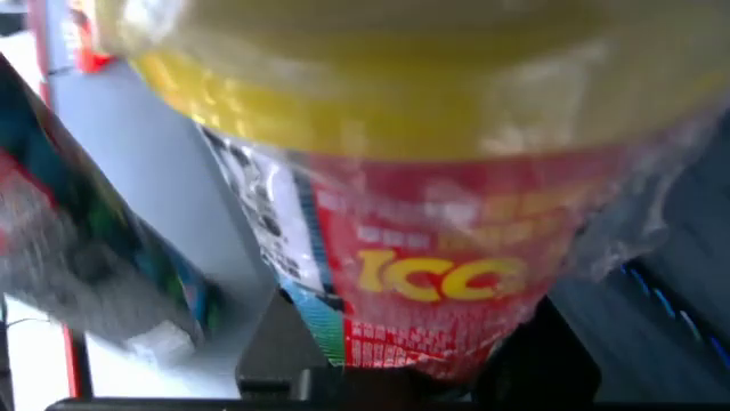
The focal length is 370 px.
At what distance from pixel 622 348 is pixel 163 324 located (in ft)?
0.91

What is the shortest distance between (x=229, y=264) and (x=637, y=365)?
0.28 metres

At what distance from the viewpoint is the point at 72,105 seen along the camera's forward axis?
1.373 feet

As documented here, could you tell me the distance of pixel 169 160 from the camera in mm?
363

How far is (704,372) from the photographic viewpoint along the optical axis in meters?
0.20

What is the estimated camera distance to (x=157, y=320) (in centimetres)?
20.8

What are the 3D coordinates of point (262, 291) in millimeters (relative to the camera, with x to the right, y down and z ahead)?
(-73, 62, 276)

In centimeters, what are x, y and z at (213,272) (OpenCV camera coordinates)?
(-11.5, 5.1, 29.0)

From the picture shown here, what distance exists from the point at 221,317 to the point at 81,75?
389 millimetres

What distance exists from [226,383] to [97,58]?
0.44 meters

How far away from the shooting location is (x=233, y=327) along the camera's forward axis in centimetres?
26.3

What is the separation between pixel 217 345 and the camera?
0.26m

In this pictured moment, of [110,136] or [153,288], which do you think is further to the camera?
[110,136]

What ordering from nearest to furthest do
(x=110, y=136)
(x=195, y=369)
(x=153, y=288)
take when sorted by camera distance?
1. (x=153, y=288)
2. (x=195, y=369)
3. (x=110, y=136)

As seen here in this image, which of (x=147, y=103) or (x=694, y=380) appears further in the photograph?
(x=147, y=103)

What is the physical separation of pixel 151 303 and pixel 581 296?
26.6 cm

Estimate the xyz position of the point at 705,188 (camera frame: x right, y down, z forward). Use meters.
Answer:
(0.172, -0.009, 0.185)

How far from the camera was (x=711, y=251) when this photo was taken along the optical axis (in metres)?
0.19

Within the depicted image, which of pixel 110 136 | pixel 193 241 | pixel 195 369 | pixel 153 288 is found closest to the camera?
pixel 153 288

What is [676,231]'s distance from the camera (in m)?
0.20

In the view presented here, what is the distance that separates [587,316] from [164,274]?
0.27 m

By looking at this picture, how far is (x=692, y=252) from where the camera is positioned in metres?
0.20

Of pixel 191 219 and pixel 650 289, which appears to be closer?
pixel 650 289
